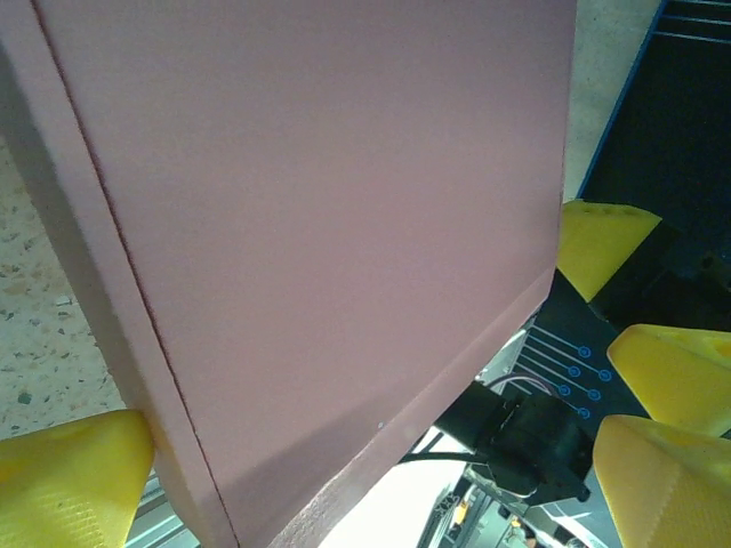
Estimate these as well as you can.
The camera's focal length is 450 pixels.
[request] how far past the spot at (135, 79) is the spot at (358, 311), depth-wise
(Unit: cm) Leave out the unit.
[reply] 4.7
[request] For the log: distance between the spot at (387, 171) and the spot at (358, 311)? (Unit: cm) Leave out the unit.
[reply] 3.5
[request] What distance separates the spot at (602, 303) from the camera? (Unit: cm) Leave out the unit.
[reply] 25.1
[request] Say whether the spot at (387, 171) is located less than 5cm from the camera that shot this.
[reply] no
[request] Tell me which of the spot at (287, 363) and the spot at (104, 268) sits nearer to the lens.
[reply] spot at (104, 268)
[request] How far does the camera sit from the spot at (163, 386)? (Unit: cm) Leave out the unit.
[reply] 7.8
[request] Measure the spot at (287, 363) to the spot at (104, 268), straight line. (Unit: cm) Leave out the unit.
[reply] 4.2
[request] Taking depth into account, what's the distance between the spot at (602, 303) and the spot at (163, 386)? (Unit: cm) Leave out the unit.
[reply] 24.3
